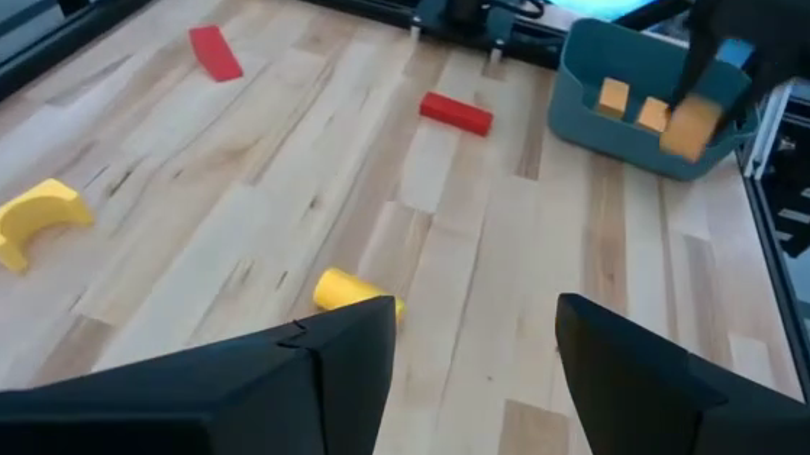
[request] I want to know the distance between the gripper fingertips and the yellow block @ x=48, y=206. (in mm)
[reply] 373mm
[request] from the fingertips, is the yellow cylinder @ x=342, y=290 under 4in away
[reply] No
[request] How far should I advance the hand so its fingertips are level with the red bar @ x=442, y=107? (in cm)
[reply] 43cm
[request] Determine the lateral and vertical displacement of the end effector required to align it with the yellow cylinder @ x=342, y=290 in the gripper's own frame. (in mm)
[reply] Left 74mm, down 94mm
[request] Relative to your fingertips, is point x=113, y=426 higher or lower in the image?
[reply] Lower
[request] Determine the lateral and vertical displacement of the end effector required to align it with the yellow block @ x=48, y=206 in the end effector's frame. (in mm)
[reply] Left 292mm, down 41mm
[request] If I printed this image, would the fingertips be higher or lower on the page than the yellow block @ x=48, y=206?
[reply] Lower
